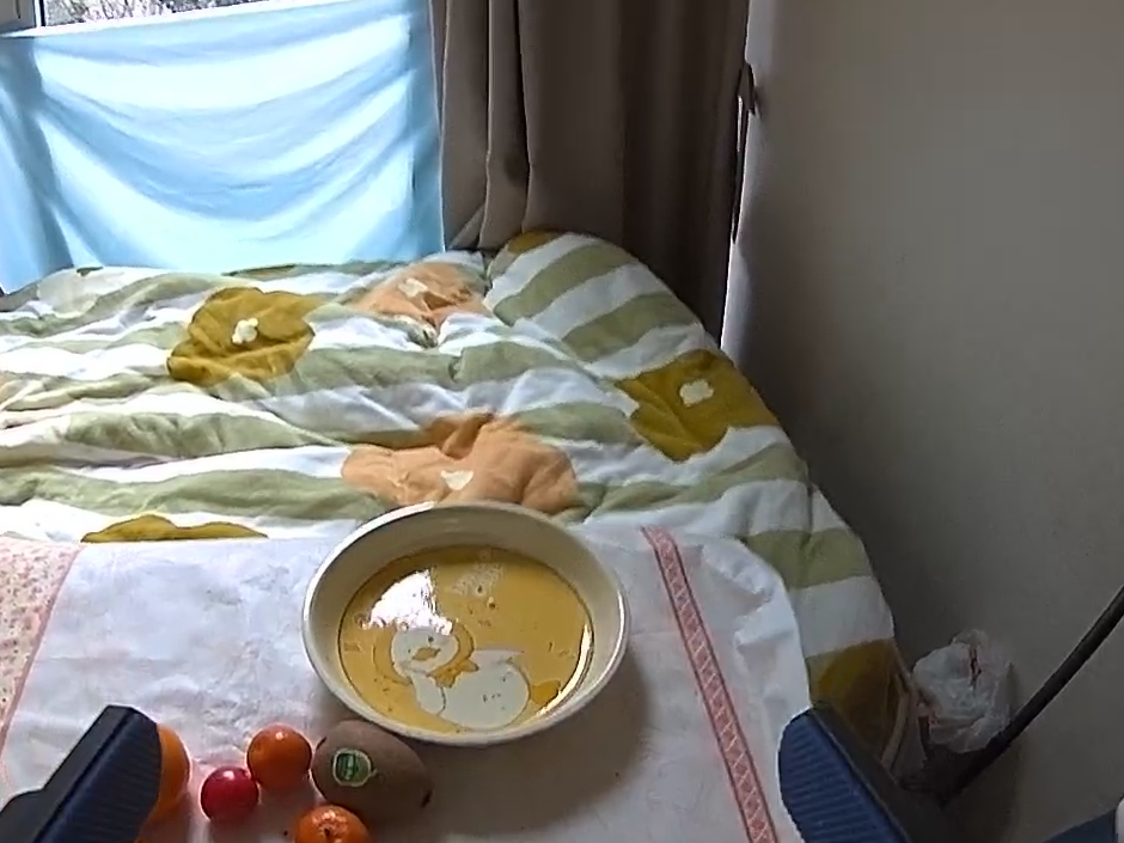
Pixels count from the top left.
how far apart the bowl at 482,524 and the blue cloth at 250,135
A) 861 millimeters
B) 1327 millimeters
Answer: B)
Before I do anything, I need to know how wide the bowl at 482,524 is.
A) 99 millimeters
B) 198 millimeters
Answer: B)
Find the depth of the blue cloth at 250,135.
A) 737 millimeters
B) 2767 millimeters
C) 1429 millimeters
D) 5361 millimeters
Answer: C)
